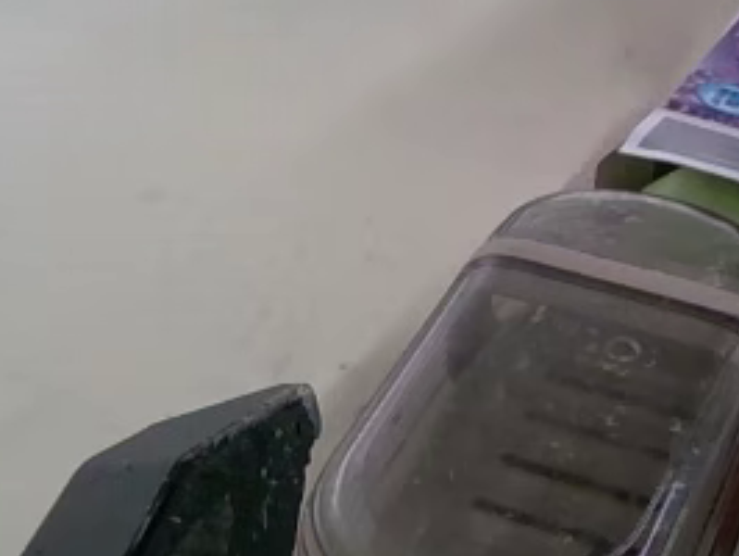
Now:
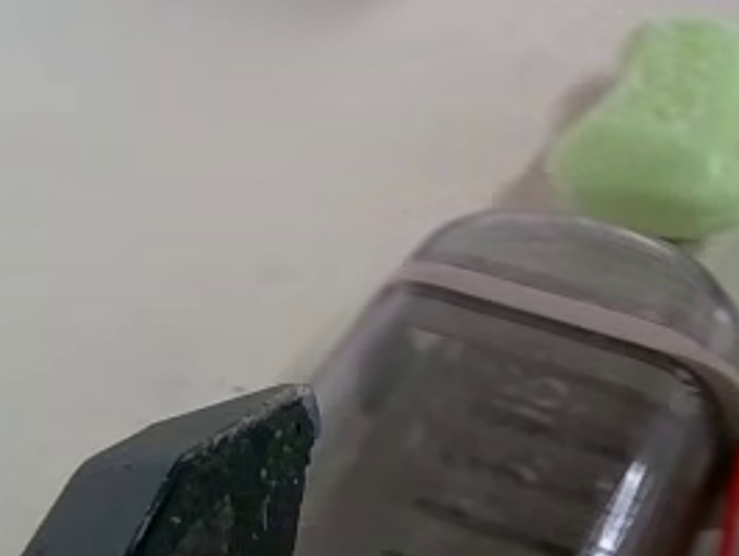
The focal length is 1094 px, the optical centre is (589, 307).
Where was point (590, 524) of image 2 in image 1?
[652, 482]
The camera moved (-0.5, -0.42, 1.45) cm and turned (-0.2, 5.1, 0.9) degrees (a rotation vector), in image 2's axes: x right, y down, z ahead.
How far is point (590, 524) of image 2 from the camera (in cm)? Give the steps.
Match in image 1: (652, 482)
Lens distortion: small
Without the rotation = (652, 482) rotated by (0.2, -5.1, -0.9) degrees = (557, 478)
Parallax in y = 478 - 524 = -46 px
Pixels from centre = 478 - 307 = 171 px
Depth = (focal length * move down - pixels from centre * move ahead) / parallax = (1094 * (-0.42) - 171 * 1.45) / (-46) = (-459.48 - 247.95) / (-46) = -707.43 / (-46) = 15.4 cm
